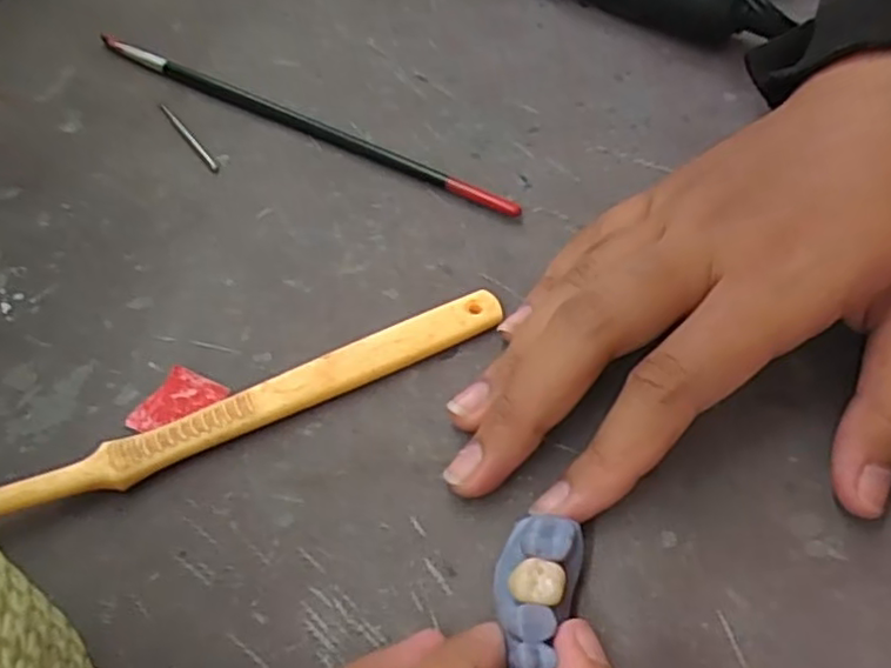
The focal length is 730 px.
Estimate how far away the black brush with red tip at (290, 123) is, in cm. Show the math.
Edge pixels: (101, 40), (522, 213)
Real size ≈ 15.5 cm
Apparent size = √((522 − 101)² + (213 − 40)²) = 455 px
Distance from the camera = focal length × real size / apparent size = 730 × 15.5 / 455 = 24.9 cm
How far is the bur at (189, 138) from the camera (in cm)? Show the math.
Edge pixels: (161, 104), (218, 172)
Real size ≈ 3.0 cm
Apparent size = √((218 − 161)² + (172 − 104)²) = 89 px
Distance from the camera = focal length × real size / apparent size = 730 × 3.0 / 89 = 24.6 cm
